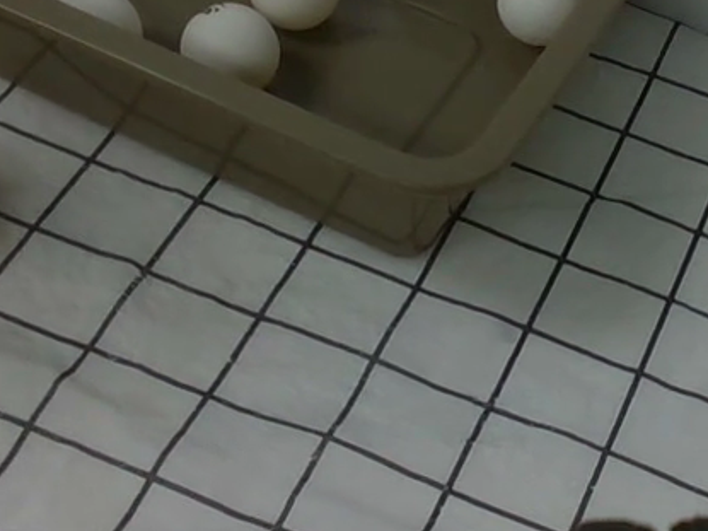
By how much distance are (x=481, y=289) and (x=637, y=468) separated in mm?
99

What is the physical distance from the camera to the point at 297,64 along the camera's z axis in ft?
2.27

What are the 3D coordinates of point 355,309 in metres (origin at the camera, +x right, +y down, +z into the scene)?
(0.001, 0.017, 0.615)

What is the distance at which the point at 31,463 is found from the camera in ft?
1.87

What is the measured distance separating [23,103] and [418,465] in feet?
0.77

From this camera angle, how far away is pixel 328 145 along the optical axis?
21.87 inches

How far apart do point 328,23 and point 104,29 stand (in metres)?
0.15

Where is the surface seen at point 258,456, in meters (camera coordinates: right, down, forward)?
(-0.034, 0.069, 0.574)

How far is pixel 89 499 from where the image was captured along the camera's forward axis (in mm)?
563

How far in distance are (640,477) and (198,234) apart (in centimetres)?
20.0

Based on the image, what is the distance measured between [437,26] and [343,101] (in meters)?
0.06

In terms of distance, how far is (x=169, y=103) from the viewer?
2.032ft

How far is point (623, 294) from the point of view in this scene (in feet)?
2.04

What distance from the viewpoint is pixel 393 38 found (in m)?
0.70

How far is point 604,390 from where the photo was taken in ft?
1.95

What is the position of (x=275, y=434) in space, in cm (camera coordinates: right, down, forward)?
(-2.8, 6.2, 58.0)

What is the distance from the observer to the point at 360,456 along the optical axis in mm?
575
